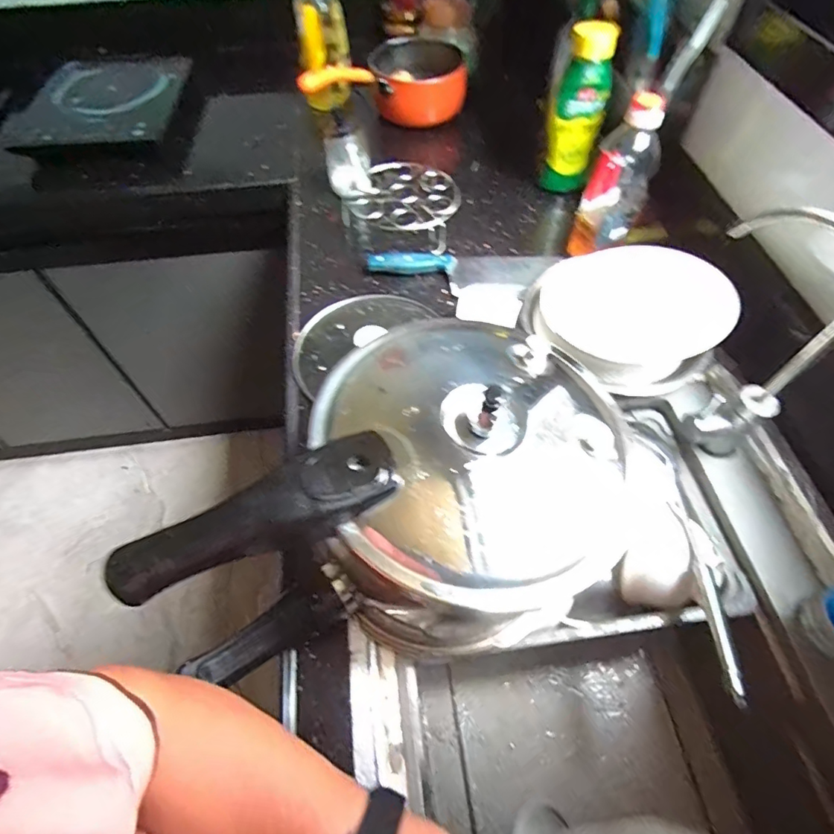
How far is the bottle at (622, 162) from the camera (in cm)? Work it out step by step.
Opposite edges: (650, 89), (591, 252)
Actual size ≈ 22.8 cm
Size in pixels = sqrt((650 - 591)^2 + (252 - 89)^2) = 173 px
Focal length ≈ 490 px
Depth = focal length * actual size / size in pixels = 490 * 22.8 / 173 = 64.6 cm
